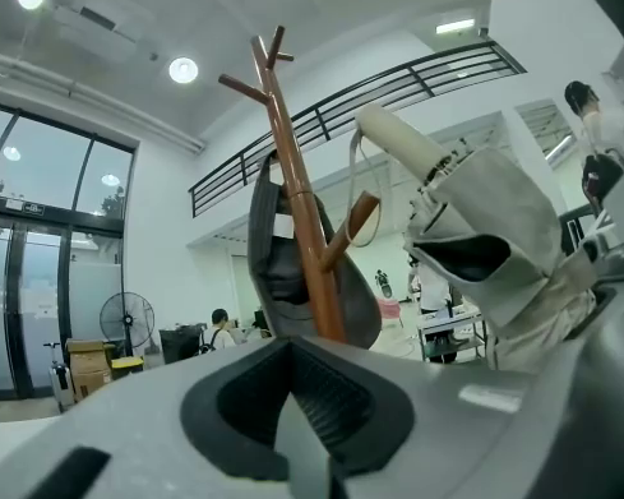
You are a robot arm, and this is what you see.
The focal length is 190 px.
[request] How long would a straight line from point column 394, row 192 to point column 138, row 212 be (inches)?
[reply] Close to 179.2 in.
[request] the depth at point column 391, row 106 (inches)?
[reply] About 84.0 in.
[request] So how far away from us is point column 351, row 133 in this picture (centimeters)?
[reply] 214.9 cm, roughly.
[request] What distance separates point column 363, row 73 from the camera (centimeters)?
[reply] 231.8 cm or so.
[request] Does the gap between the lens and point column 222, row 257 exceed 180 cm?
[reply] Yes
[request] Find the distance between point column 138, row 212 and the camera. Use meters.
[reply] I'd say 2.425 m.
